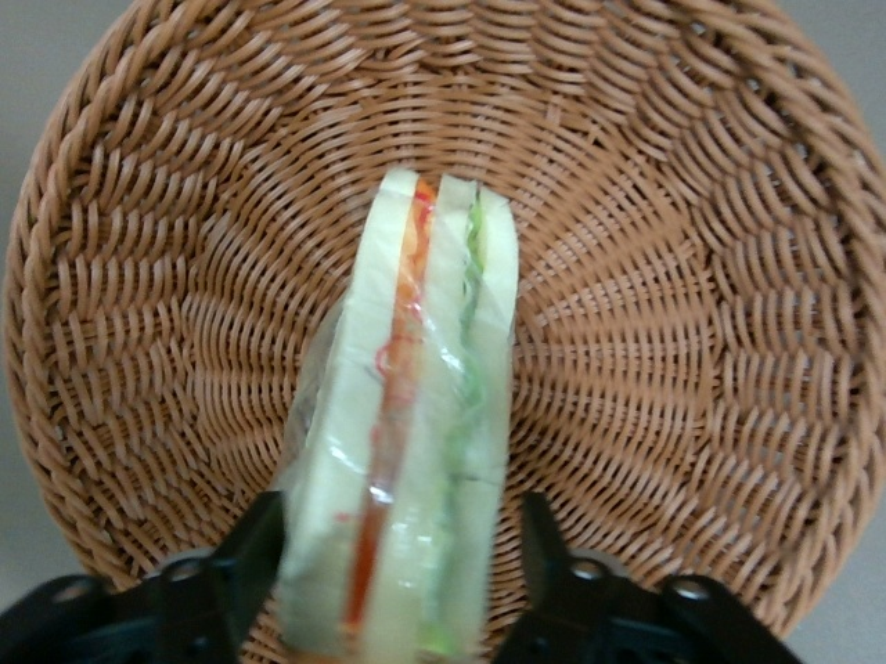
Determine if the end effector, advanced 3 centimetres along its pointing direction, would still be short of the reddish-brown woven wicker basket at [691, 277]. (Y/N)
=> Y
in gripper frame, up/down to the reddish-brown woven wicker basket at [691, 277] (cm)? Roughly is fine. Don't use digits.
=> seven centimetres up
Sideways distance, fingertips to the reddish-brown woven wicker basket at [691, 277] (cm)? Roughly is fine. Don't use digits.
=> ten centimetres to the right
